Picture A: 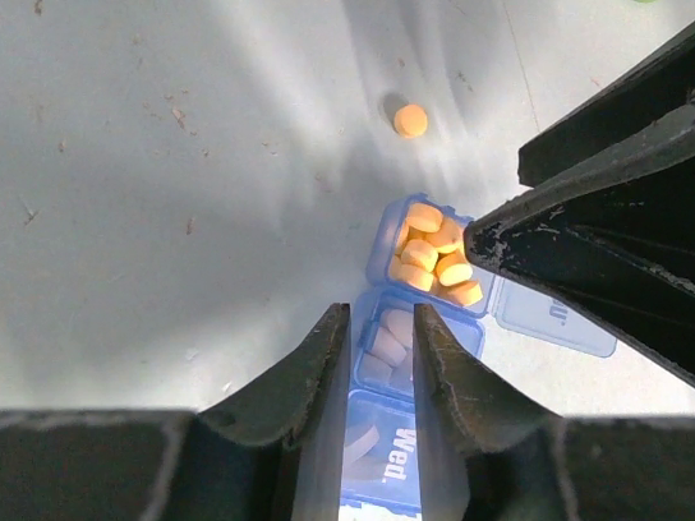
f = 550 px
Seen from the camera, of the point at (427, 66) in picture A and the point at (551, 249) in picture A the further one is the point at (427, 66) in picture A.
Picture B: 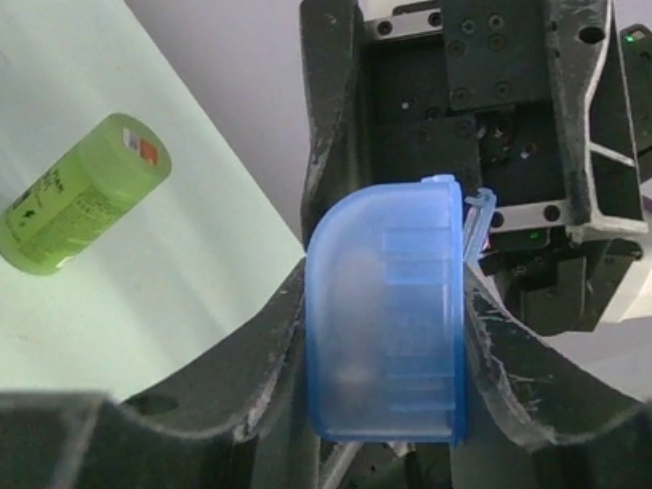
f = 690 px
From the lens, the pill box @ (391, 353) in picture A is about 15 centimeters away.
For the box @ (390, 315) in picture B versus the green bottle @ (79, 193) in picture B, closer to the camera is the box.
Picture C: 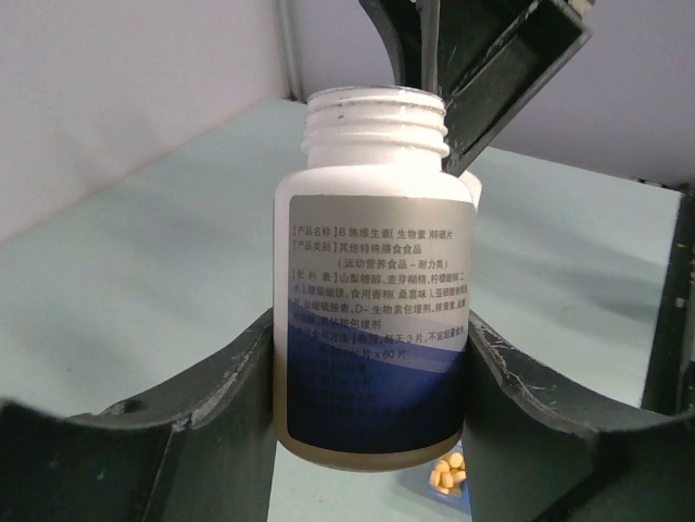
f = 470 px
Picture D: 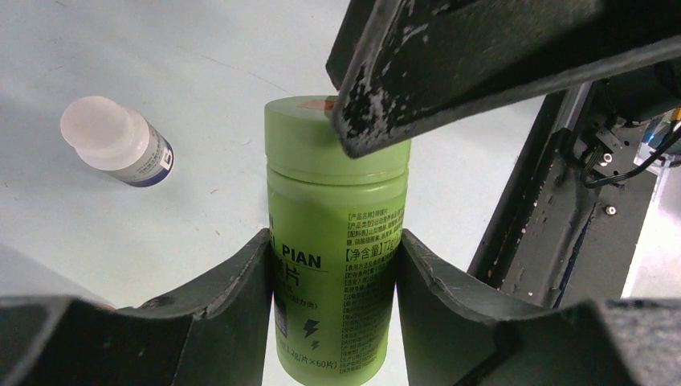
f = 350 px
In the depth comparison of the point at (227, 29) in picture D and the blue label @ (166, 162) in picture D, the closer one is the blue label @ (166, 162) in picture D.
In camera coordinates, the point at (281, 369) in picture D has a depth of 29 centimeters.
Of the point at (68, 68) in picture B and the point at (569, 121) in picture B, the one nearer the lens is the point at (569, 121) in picture B.
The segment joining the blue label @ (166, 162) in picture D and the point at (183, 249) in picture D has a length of 8 centimeters.
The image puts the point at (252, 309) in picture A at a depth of 15 centimeters.
